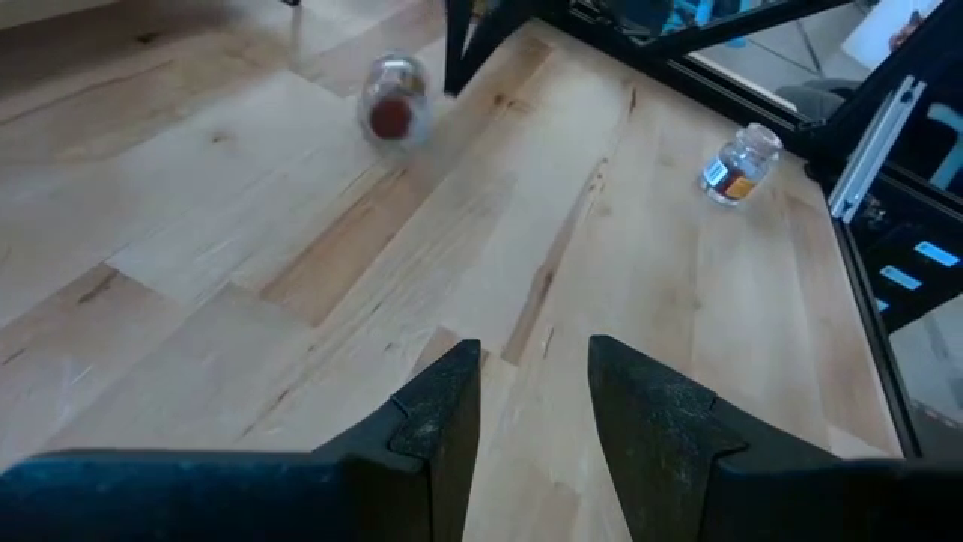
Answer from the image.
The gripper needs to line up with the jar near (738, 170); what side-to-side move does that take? Right 194 mm.
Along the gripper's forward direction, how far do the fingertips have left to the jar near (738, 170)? 303 mm.
